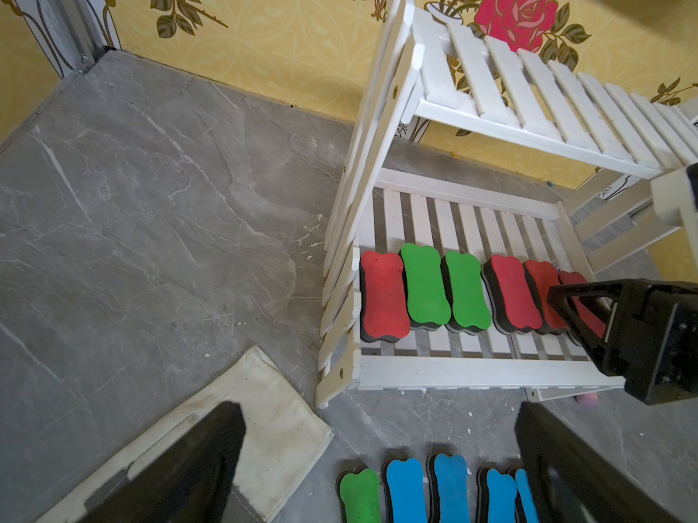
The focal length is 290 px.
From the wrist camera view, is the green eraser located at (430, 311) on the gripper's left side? No.
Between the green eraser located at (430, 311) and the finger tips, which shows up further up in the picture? The green eraser located at (430, 311).
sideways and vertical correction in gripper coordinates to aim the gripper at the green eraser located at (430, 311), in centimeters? Right: 4.5 centimeters / down: 5.8 centimeters.
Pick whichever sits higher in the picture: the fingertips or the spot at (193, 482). The fingertips.
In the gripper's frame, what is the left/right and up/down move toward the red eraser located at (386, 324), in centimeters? Right: 0.9 centimeters / down: 5.6 centimeters.
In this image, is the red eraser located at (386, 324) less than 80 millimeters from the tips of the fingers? No.
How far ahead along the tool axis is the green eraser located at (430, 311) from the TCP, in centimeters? 13.0 centimeters.
